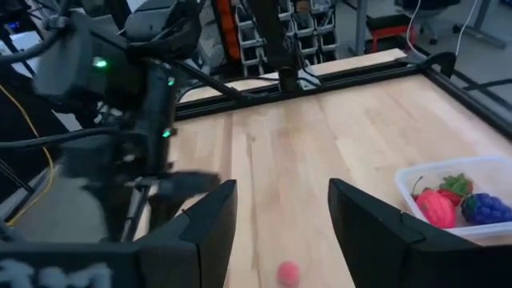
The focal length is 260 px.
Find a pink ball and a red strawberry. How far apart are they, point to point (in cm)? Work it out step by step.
Pink ball: at (289, 268), depth ~ 37.7 cm
Red strawberry: at (454, 198), depth ~ 38.5 cm
Offset across the image ~ 26.8 cm
Depth offset = 38.5 - 37.7 = 0.8 cm
Total distance = sqrt(offset across the image**2 + depth offset**2) = sqrt(26.8**2 + 0.8**2) = 26.8 cm
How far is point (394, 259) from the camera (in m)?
0.062
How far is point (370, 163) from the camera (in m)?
0.506
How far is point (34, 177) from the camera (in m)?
2.030
